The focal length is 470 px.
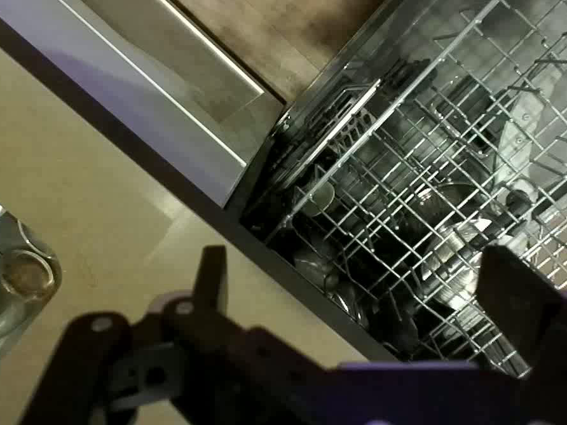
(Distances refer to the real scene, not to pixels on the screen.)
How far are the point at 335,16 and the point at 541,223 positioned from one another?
71.7 centimetres

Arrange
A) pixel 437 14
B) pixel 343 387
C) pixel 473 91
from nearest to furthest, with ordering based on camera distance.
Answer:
pixel 343 387 < pixel 473 91 < pixel 437 14

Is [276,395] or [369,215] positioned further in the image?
[369,215]

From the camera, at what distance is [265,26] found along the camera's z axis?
1.136 meters

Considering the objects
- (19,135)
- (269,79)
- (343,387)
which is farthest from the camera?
(269,79)

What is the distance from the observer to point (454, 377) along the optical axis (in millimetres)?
95

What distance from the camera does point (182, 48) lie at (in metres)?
0.777

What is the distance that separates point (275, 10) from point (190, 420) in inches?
45.03

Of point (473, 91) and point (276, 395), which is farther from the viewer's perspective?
point (473, 91)

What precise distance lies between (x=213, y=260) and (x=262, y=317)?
0.699 feet

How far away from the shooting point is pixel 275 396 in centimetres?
8.0

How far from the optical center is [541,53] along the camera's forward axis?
58.3 centimetres

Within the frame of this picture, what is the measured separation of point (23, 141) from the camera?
0.318 meters

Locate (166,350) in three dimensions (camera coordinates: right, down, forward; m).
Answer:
(-0.028, 0.033, 0.110)

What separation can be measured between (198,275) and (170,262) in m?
0.217

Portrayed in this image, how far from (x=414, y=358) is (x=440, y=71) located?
394mm

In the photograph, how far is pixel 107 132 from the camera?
319 mm

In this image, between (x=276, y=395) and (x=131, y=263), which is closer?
(x=276, y=395)

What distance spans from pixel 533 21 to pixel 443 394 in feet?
1.997

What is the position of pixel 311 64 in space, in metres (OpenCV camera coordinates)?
(0.067, -0.363, 1.152)

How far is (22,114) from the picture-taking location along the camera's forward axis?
1.025ft

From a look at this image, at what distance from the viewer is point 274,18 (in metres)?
1.126

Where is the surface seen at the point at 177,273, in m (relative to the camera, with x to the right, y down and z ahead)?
(-0.079, 0.045, 0.343)
